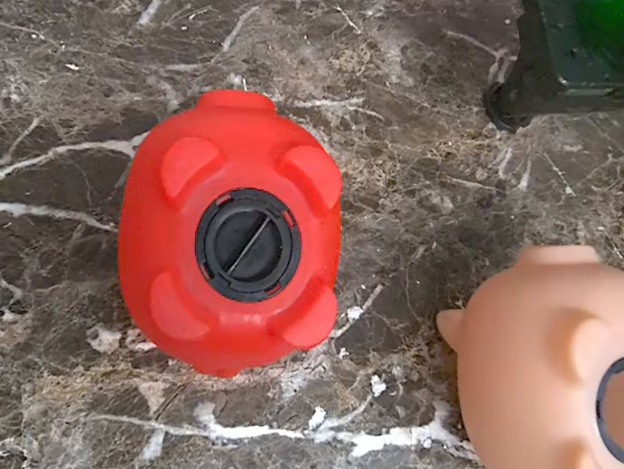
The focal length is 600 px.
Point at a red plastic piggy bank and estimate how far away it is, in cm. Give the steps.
Pixel: (227, 237)
Opposite edges: (120, 229), (339, 239)
Span in the image = sqrt((339 - 120)^2 + (239 - 229)^2) = 219 px
Real span: about 9.3 cm
Depth = focal length * real span / span in the image = 600 * 9.3 / 219 = 25.5 cm
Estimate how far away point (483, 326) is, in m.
0.298
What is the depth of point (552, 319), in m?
0.269
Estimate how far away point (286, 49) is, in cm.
39.5
